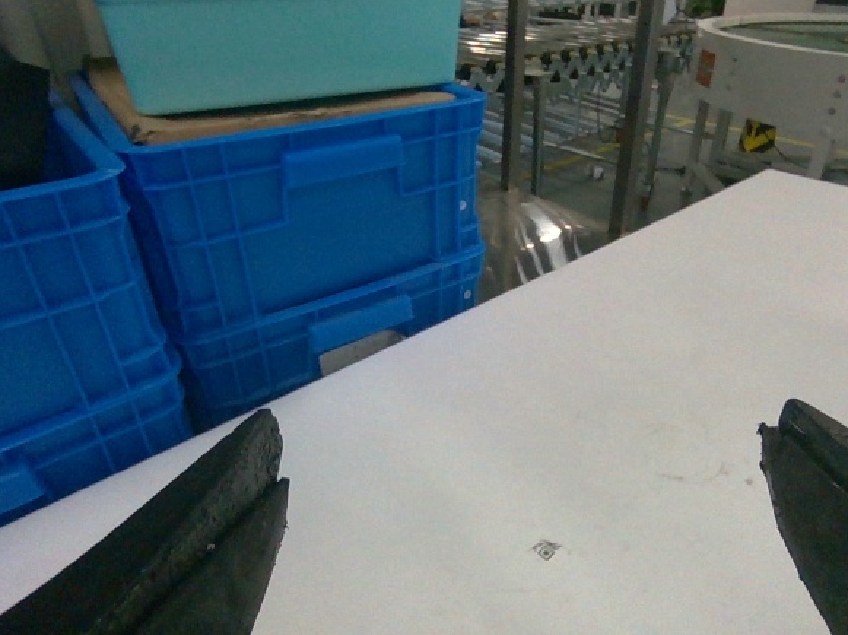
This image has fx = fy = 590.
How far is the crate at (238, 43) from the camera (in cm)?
51.0
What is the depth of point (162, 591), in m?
0.068
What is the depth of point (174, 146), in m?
0.411
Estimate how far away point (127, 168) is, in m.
0.413
